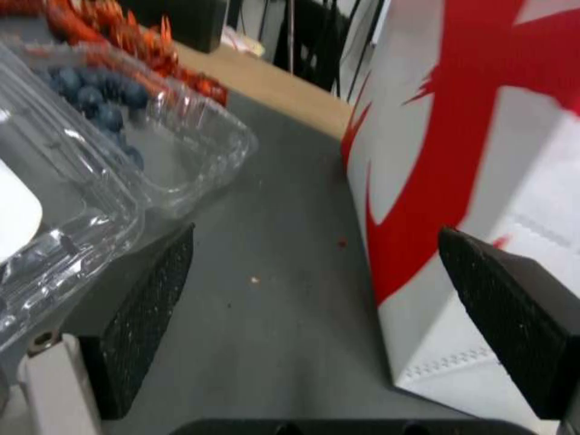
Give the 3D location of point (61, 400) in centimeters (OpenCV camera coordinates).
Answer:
(-4.4, 2.6, 5.6)

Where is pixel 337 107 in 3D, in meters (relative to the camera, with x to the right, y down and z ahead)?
(0.098, -0.176, 0.615)

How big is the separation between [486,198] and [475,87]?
0.152 ft

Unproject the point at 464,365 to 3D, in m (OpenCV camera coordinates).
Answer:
(0.096, 0.061, 0.161)

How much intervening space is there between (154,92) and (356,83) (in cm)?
243.7

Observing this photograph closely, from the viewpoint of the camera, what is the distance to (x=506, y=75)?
0.443 feet

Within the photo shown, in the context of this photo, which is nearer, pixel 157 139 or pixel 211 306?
pixel 211 306

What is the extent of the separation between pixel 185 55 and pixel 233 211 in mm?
350

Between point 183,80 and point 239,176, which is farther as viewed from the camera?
point 183,80

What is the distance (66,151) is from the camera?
17.0 centimetres

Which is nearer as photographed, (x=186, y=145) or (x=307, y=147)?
(x=186, y=145)

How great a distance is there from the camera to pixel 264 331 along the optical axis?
0.566 ft

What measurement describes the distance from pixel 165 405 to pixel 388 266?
146mm

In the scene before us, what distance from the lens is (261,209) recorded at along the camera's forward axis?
0.256 meters

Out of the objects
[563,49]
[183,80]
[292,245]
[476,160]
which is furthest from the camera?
[183,80]

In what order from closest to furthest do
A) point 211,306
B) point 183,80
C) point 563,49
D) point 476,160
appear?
1. point 563,49
2. point 476,160
3. point 211,306
4. point 183,80

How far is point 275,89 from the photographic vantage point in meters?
0.538

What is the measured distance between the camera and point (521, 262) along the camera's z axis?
8.9 centimetres

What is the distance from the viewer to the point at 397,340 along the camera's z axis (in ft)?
0.579

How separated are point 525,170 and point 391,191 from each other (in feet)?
0.314

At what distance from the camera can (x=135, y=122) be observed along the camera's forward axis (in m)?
0.277

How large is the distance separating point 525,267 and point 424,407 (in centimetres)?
11.6

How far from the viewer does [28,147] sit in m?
0.162
